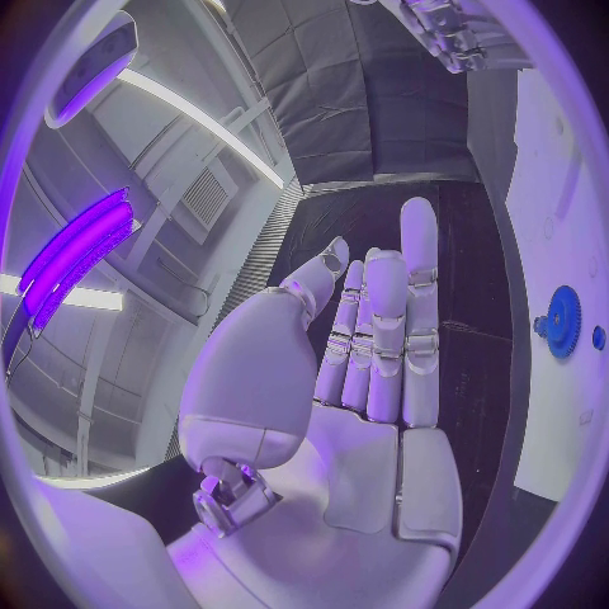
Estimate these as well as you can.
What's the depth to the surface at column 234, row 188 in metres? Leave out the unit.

1.89

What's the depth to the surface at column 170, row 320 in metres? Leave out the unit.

1.52

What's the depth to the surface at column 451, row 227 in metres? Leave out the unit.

0.73

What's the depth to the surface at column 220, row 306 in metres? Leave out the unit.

1.63

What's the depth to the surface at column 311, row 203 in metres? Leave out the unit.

1.29

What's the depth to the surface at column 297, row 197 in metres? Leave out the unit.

1.42

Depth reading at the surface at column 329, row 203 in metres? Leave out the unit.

1.19

